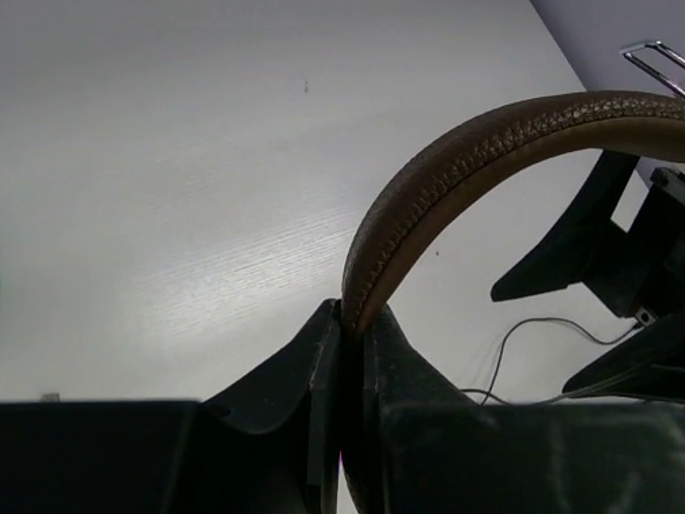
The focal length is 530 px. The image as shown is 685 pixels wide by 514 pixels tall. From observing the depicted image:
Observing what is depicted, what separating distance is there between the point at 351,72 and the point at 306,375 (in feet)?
2.04

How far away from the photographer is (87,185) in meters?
0.51

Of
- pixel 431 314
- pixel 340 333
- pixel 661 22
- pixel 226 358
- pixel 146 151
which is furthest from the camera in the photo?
pixel 661 22

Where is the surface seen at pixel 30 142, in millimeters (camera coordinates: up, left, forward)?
(106, 286, 503)

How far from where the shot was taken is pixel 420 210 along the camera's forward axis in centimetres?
11.5

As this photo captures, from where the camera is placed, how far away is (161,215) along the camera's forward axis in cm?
51.8

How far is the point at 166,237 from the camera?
51.2 cm

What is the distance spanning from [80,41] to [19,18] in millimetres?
57

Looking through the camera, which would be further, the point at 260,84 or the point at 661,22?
the point at 661,22

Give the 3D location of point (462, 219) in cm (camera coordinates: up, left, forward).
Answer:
(4.5, -14.5, 63.4)

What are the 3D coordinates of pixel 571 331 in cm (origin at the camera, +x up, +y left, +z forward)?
(-9.0, -27.8, 62.9)

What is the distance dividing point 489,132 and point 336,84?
559 millimetres

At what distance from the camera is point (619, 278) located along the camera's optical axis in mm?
327

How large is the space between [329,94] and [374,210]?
54.0cm

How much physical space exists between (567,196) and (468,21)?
0.30m

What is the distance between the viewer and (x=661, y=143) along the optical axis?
117 millimetres

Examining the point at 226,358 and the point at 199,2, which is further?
the point at 199,2

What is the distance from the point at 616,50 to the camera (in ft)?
2.49

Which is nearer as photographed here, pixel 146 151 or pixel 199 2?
pixel 146 151

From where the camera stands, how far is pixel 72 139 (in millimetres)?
517

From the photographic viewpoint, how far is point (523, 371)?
1.925 ft

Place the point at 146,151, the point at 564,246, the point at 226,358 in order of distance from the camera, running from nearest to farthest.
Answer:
the point at 564,246 → the point at 226,358 → the point at 146,151

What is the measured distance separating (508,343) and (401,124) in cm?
29.3
